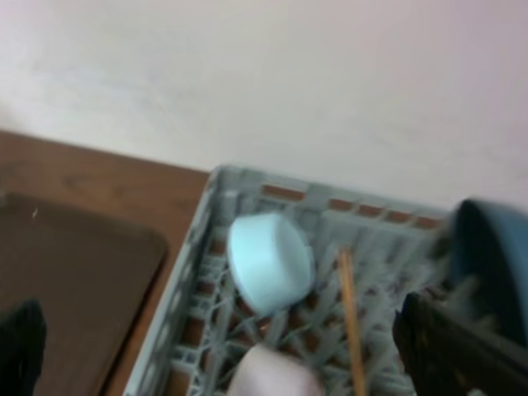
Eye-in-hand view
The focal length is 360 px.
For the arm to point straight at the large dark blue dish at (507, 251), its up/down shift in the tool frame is 0.083 metres down.
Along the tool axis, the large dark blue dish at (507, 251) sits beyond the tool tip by 0.164 metres.
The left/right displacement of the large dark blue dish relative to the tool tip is 0.229 metres right.
